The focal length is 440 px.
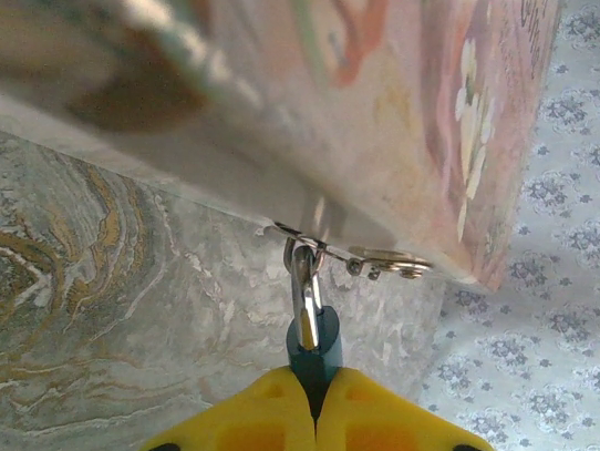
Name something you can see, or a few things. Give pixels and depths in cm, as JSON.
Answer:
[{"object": "padlock", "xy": [313, 340], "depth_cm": 9.2}]

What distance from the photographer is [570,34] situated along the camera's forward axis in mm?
601

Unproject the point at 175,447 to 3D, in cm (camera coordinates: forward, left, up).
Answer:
(6.2, 1.8, -3.2)

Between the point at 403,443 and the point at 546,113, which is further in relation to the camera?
the point at 546,113

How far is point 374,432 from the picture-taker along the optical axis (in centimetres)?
6.9

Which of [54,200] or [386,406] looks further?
[54,200]

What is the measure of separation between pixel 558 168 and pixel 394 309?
1.252 feet

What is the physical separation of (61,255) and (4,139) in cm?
3.0

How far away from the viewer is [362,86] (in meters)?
0.07

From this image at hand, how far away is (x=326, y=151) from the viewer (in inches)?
2.60

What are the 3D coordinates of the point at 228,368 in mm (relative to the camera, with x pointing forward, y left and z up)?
(179, 29, -59)

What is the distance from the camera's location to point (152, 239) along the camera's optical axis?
0.428ft

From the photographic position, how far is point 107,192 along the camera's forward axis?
114 mm

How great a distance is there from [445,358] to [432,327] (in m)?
0.12

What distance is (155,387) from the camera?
0.472 ft

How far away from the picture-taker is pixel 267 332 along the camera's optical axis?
200mm

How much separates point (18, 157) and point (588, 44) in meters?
0.71

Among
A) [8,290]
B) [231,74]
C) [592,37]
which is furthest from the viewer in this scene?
[592,37]
